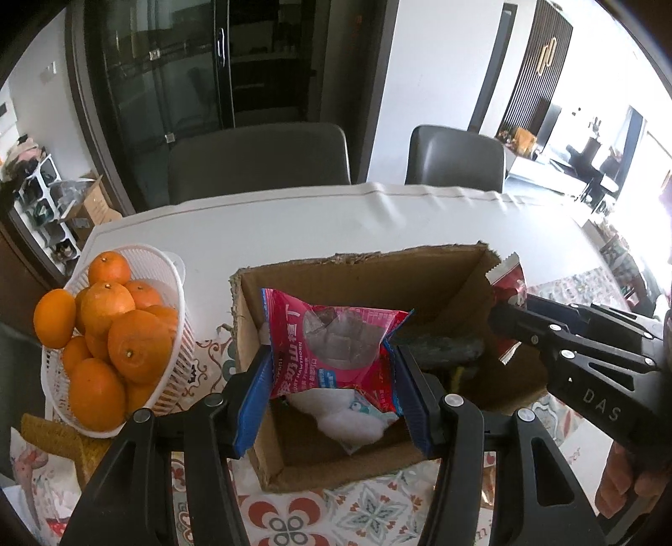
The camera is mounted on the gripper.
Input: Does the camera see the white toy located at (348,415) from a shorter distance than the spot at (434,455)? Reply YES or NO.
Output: NO.
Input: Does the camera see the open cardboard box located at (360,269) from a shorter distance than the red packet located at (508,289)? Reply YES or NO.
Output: NO.
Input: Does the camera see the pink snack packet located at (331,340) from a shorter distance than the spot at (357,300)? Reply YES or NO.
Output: YES.
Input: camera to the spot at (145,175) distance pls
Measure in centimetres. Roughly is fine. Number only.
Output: 113
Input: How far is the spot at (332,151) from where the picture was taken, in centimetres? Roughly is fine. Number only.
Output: 46
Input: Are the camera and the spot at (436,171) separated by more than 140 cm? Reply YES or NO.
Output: NO.
